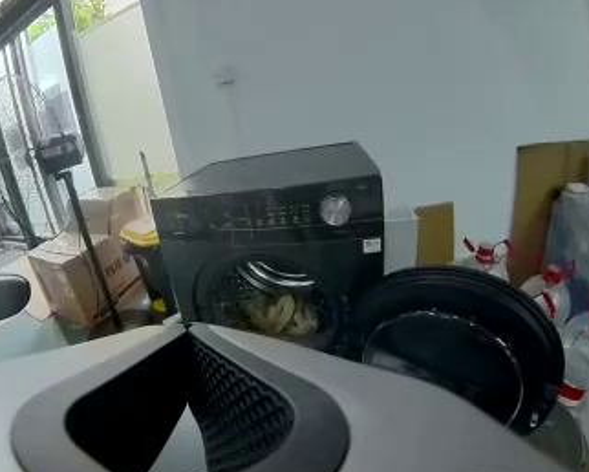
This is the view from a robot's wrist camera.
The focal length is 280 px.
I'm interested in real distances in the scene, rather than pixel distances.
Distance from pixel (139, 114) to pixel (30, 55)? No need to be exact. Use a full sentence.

A straight line from pixel (30, 55) to pixel (139, 114) would be 1.5m long.

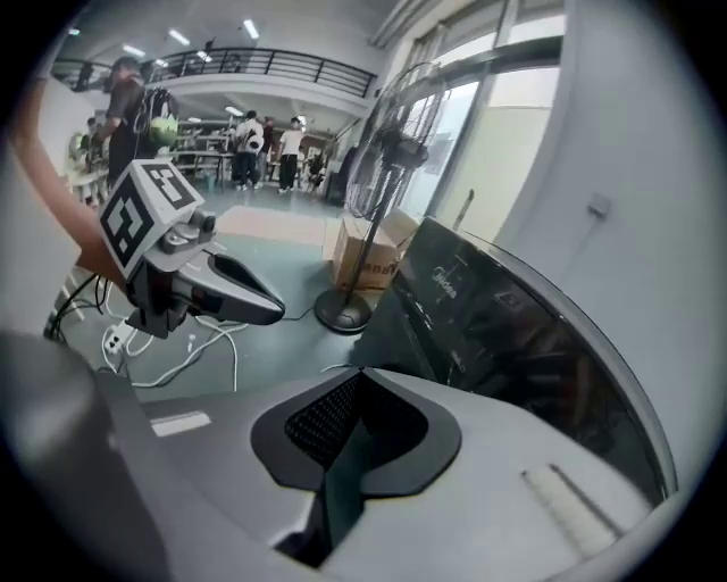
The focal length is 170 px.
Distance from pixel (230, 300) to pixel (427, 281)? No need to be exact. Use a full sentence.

A straight line from pixel (427, 281) to pixel (230, 300) would be 0.2m long.

